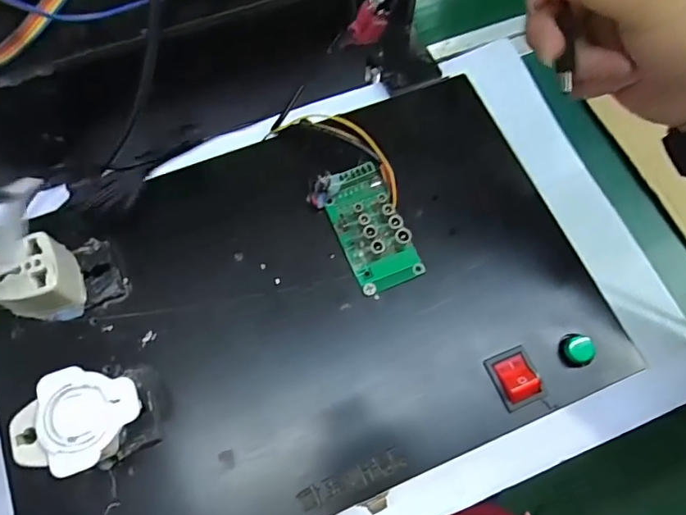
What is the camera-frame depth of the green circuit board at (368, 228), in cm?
30.5
